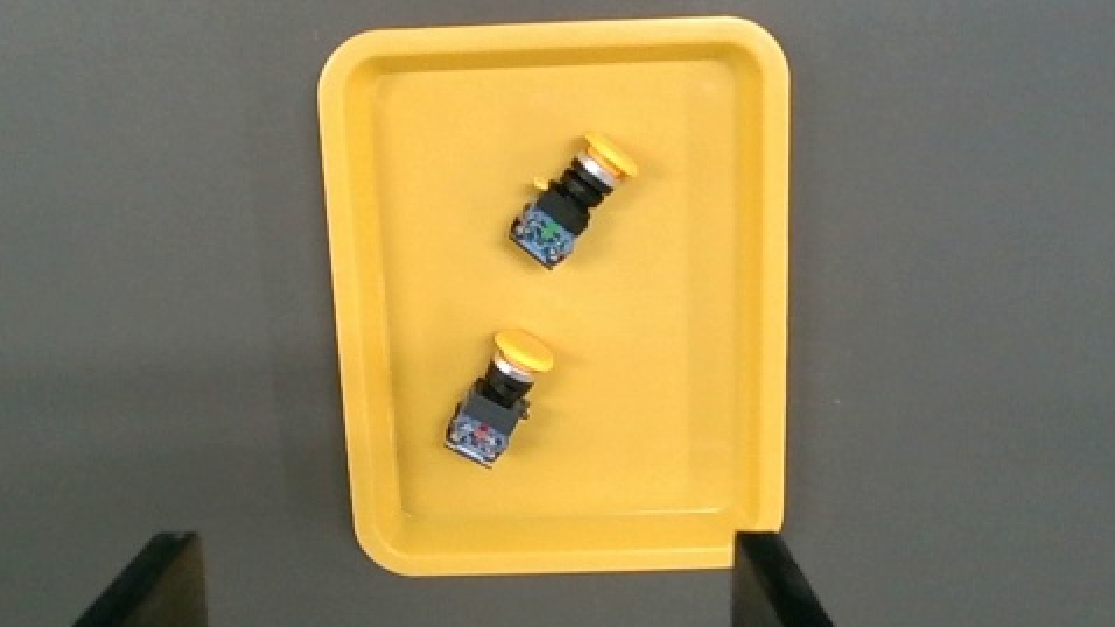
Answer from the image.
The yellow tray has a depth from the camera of 57.4 centimeters.
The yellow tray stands 2.8 centimeters high.
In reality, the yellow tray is 26.4 centimeters wide.
